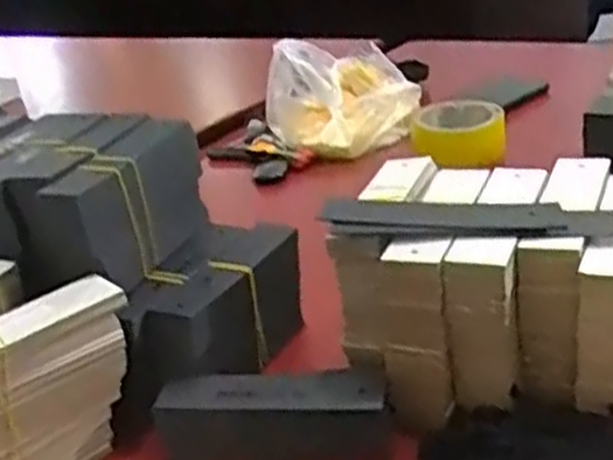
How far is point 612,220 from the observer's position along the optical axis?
464 mm

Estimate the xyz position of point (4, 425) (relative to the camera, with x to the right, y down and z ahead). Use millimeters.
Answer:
(-160, 103, 446)

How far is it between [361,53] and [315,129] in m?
0.147

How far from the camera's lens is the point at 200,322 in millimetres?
501

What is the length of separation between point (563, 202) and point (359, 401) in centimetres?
16.4

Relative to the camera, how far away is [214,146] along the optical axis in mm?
999

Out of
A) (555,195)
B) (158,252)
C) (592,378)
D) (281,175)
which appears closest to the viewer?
(592,378)

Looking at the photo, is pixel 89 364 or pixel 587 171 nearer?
pixel 89 364

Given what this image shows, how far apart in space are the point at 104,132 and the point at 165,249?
0.345ft

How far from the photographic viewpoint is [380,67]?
3.399 ft

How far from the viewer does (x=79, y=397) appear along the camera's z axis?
0.476 meters

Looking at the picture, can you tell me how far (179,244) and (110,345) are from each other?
11.1cm

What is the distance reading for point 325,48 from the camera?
1019mm

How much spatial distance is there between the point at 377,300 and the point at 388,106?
0.500 metres

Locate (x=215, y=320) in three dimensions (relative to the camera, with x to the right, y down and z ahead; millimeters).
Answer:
(-55, 54, 512)

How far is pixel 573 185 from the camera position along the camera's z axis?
1.702 feet

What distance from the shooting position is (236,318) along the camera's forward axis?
531mm

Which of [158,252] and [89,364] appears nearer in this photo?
[89,364]

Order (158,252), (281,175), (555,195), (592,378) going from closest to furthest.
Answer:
(592,378), (555,195), (158,252), (281,175)

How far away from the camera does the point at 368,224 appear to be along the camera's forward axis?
488mm

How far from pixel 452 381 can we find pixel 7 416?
0.243 meters

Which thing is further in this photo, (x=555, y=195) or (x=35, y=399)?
(x=555, y=195)

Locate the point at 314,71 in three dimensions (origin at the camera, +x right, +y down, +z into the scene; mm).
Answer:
(9, -179, 963)
